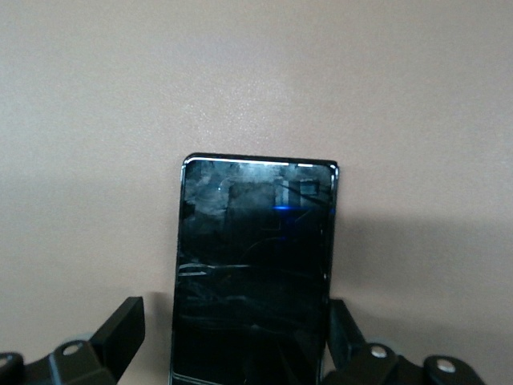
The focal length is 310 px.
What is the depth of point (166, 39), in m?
0.15
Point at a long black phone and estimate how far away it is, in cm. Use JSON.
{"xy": [254, 269], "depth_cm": 13.8}
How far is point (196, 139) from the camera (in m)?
0.15
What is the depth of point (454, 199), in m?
0.14
